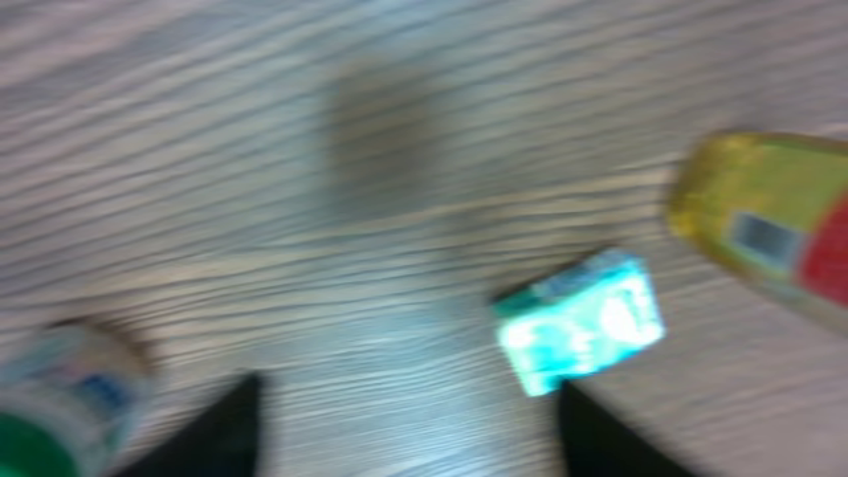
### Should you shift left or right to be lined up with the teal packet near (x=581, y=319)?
right

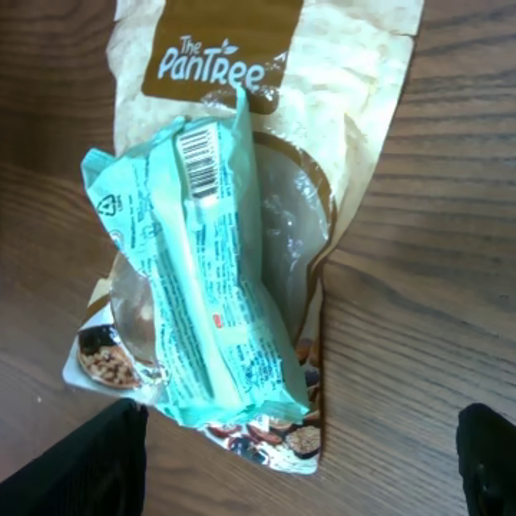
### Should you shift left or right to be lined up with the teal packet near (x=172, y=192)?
left

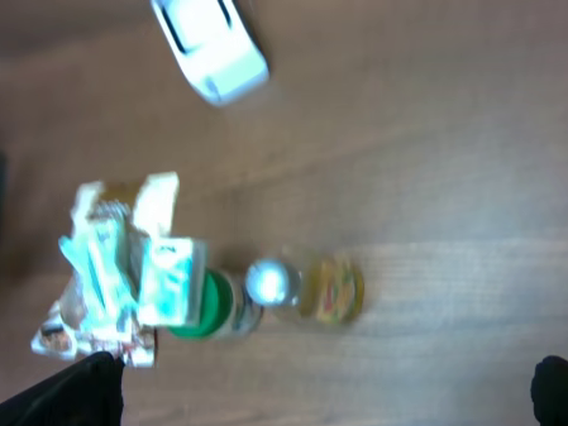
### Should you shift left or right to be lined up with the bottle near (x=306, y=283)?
left

